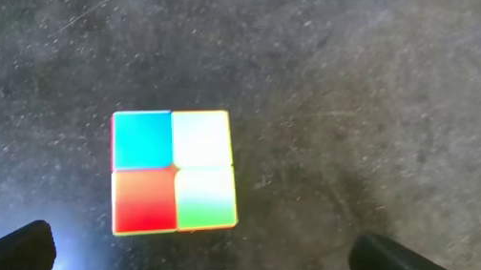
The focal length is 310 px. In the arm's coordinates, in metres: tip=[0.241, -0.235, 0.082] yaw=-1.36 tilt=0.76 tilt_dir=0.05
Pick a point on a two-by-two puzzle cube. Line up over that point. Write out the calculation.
Two-by-two puzzle cube: pixel (174, 172)
Where the gripper would land: (193, 227)
Error right in the picture ≈ -0.009 m
Error up in the picture ≈ 0.021 m
Picture right, in the arm's axes = (cos(yaw), sin(yaw)) = (cos(-1.36), sin(-1.36)) = (0.209, -0.978)
Picture up, in the arm's axes = (-sin(yaw), cos(yaw)) = (0.978, 0.209)
Move = error right × picture right + error up × picture up = -0.009 × (0.209, -0.978) + 0.021 × (0.978, 0.209) = (0.019, 0.013) m
Goal = tip + move = (0.241, -0.235) + (0.019, 0.013) = (0.260, -0.222) m
Distance to move = √(0.019² + 0.013²) = 0.023 m
Already lined up (within 0.02 m)? 0.023 ≥ 0.02, so no
